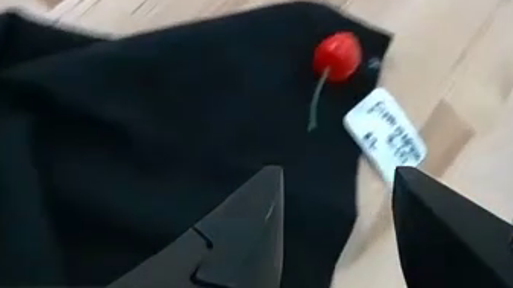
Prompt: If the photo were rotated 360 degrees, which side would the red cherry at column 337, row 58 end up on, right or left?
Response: Right

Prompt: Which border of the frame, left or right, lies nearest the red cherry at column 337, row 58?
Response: Right

